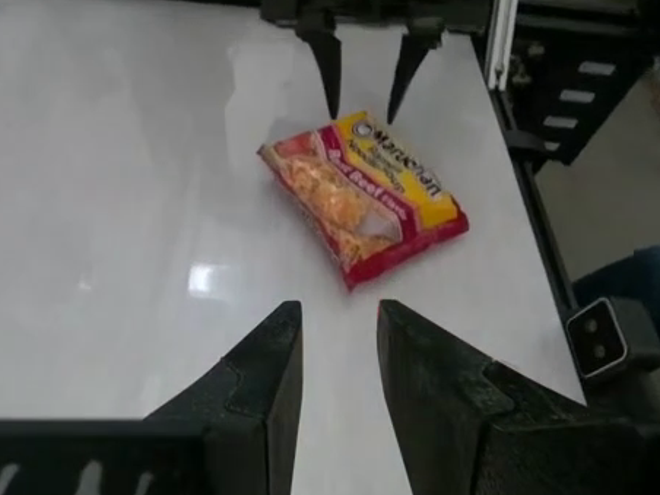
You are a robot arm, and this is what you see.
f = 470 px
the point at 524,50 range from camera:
611 millimeters
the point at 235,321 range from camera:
315 millimeters
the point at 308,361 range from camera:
307 millimeters
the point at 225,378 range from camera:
69 millimeters
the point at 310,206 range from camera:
347 millimeters
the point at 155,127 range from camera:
414 millimeters
